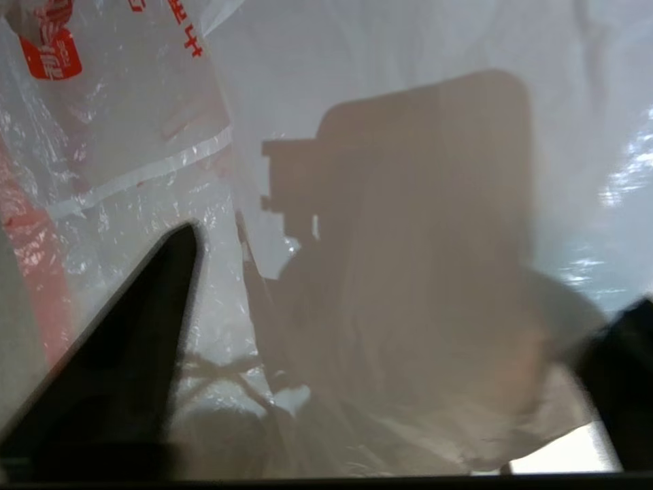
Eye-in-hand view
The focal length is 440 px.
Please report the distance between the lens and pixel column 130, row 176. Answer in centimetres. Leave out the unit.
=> 34.5
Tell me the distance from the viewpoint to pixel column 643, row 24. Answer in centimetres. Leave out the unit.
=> 26.7
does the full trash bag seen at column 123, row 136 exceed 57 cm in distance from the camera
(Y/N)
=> N.
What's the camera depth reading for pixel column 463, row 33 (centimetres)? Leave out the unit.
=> 28.9
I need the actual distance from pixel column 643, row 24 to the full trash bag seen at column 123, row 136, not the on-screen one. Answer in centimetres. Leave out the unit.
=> 35.7
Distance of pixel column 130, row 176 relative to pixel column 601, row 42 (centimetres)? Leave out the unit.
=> 33.5
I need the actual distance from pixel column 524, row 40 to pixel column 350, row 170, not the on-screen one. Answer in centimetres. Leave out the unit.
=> 13.5
